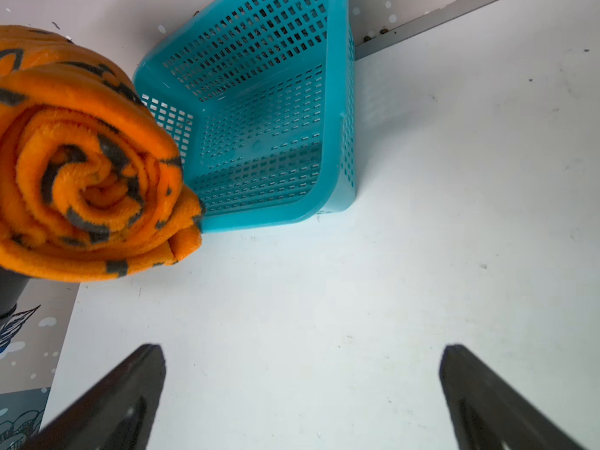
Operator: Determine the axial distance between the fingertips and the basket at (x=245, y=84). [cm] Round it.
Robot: 38cm forward.
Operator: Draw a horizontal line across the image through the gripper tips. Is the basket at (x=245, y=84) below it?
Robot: No.
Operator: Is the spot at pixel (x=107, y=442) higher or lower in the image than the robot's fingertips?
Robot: The spot at pixel (x=107, y=442) is lower in the image.
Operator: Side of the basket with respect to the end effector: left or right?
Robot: Going by the photo, left.
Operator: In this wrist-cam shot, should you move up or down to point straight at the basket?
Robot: In the picture, up.
